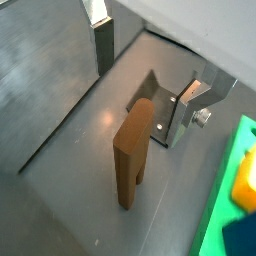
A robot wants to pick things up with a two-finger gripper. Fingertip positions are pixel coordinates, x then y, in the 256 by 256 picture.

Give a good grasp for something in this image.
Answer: [[108, 131], [162, 154]]

